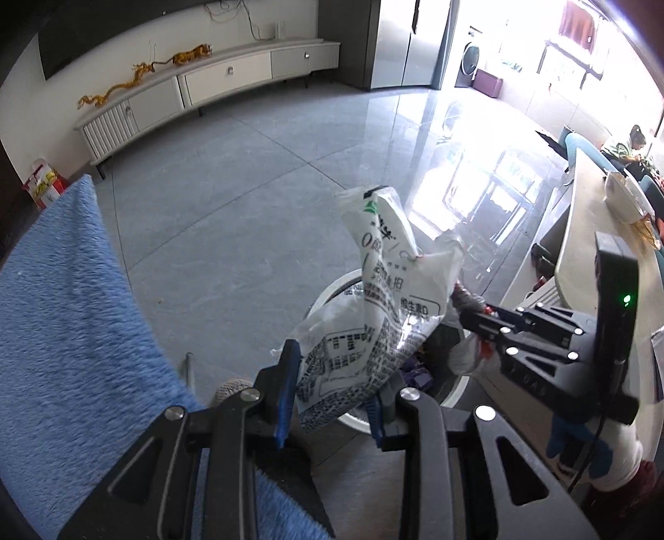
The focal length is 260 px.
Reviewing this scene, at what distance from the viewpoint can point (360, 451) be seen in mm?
460

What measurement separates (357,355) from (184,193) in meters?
1.017

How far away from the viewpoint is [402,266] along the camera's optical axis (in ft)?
0.352

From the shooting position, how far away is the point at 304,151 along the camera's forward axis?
0.987 meters

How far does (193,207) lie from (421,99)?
180.5cm

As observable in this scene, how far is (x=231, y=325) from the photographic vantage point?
59.9 centimetres

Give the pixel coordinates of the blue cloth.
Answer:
(71, 316)

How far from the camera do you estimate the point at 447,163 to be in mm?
1031

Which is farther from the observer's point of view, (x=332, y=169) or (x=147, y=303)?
(x=332, y=169)

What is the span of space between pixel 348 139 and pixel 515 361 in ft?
3.850

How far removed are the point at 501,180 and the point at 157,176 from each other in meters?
1.682

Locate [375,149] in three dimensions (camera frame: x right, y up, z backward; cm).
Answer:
(21.2, 58.6, -102.8)

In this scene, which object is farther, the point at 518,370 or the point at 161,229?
the point at 161,229

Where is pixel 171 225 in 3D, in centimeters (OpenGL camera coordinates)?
(-55.2, 19.0, -76.1)

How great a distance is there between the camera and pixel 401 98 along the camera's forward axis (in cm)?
147.5

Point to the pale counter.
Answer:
(581,249)

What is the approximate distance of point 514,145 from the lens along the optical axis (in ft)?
4.412

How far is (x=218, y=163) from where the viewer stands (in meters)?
0.942

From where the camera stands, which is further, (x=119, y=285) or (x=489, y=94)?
(x=489, y=94)
